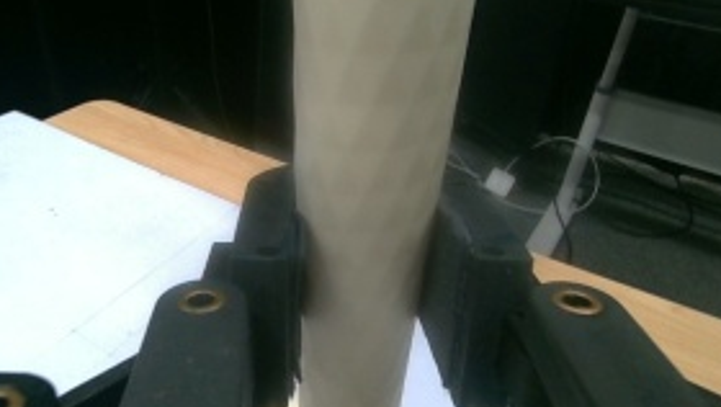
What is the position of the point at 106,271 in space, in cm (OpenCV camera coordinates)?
(-16.2, 4.4, 34.5)

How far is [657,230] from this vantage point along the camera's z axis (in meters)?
1.654

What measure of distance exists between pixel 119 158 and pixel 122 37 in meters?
1.215

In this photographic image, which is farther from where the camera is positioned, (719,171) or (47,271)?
(719,171)

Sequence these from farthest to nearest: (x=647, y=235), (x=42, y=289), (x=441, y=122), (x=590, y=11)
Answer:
(x=647, y=235), (x=590, y=11), (x=42, y=289), (x=441, y=122)

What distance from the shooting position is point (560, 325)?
0.222 feet

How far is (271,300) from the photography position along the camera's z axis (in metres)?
0.076

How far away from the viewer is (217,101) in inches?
65.99

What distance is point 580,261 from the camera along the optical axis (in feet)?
4.943

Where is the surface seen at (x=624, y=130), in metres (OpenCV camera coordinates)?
(0.684, -0.192, 1.521)

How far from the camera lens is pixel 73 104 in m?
1.408

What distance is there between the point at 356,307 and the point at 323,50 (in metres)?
0.042

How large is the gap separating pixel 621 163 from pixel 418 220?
1.780m

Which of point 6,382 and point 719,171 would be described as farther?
point 719,171

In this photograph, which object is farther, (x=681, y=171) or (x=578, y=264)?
(x=681, y=171)

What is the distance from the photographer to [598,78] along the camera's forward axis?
4.923ft

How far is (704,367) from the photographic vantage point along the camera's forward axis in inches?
13.90

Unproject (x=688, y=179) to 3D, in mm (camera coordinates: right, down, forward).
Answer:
(973, -74, 1754)

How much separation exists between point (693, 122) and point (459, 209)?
158.7 cm

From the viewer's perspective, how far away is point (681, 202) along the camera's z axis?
178.5 cm

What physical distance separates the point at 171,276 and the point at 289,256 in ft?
0.968

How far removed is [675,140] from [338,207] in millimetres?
1621

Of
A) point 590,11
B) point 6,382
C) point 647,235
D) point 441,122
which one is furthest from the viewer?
point 647,235
